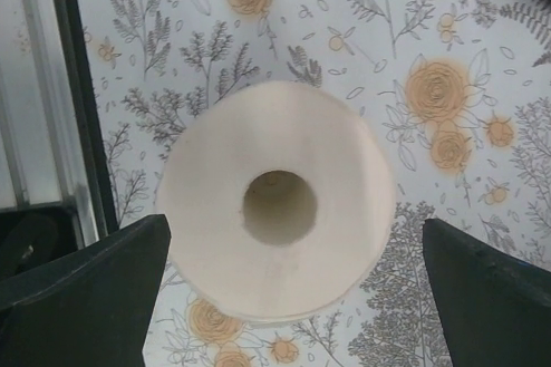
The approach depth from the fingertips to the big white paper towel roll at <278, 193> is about 43 millimetres.
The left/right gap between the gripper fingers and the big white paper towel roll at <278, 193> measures 8 millimetres to the left.
